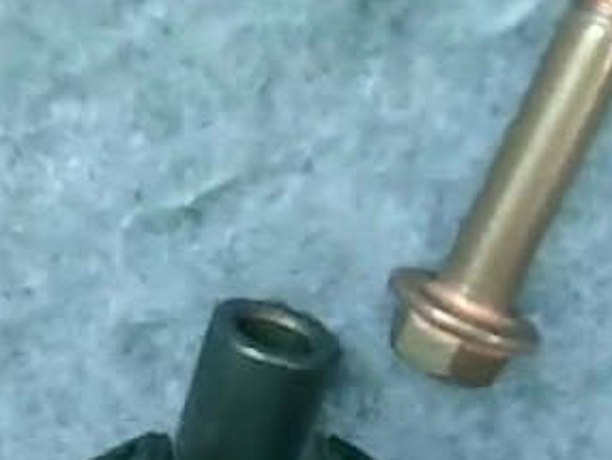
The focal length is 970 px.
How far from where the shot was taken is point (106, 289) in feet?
0.43

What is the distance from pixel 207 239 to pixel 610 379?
0.06m

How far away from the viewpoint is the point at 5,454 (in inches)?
5.57

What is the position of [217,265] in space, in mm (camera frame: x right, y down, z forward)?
(-12, 5, 131)

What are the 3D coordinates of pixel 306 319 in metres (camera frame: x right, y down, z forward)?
(0.000, 0.012, 0.130)

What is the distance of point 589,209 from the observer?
0.418 ft

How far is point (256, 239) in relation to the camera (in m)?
0.13

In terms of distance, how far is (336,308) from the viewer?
133 mm

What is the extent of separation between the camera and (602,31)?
4.43 inches

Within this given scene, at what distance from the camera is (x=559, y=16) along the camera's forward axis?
4.69 inches

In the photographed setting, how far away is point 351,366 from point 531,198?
3.6 cm

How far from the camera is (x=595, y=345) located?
13.4 centimetres

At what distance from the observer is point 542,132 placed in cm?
11.6

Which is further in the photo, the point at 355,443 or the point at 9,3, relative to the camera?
the point at 355,443

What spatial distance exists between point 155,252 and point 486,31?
0.167 feet

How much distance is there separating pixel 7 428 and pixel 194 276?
38mm

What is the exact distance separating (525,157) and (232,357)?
0.04m

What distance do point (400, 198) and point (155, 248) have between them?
33 mm

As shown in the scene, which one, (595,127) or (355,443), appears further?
(355,443)

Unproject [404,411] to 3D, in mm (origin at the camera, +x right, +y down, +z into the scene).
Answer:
(14, 26, 138)

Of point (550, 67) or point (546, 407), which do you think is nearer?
point (550, 67)
